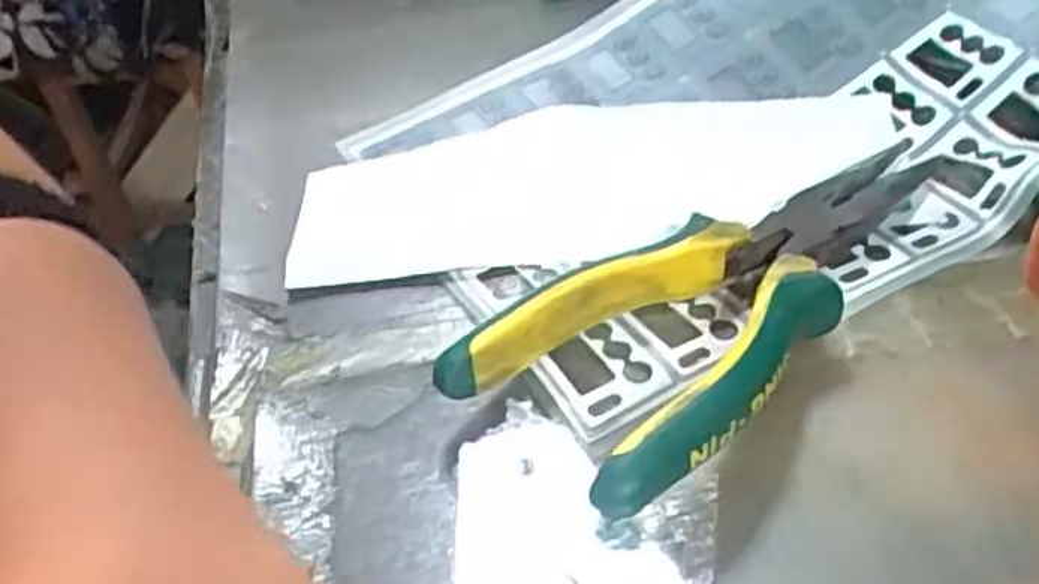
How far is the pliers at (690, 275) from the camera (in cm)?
28.6
